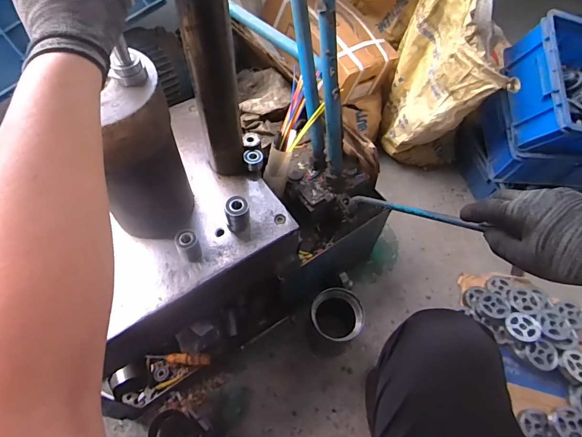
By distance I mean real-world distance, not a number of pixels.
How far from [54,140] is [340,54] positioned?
95.4 centimetres

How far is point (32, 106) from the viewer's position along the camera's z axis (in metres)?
0.26

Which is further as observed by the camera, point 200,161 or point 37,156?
point 200,161

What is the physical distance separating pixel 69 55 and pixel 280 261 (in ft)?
1.60

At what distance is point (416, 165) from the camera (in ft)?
4.25

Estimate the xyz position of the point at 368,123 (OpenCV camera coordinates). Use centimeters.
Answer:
(24.9, -30.6, 121.1)

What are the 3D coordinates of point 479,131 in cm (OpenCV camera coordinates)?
(58.5, -27.1, 117.5)

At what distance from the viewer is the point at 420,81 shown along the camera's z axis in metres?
1.06

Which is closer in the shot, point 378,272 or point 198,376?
point 198,376

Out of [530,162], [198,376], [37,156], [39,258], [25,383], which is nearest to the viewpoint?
[25,383]

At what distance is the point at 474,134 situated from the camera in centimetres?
119.9

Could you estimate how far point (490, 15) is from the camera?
0.92 m

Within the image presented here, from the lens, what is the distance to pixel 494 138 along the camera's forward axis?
1.11m

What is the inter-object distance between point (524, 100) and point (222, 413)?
1058 millimetres

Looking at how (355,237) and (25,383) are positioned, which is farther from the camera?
(355,237)

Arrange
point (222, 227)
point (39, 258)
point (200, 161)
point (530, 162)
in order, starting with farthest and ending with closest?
point (530, 162)
point (200, 161)
point (222, 227)
point (39, 258)

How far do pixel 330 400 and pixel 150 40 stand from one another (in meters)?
0.95

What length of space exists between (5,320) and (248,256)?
0.43 metres

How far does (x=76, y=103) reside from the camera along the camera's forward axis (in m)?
0.27

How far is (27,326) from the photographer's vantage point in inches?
7.76

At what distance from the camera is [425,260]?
111.6cm

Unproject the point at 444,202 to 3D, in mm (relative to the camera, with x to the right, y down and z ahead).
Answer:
(507, -51, 1245)

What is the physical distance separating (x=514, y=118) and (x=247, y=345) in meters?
0.92
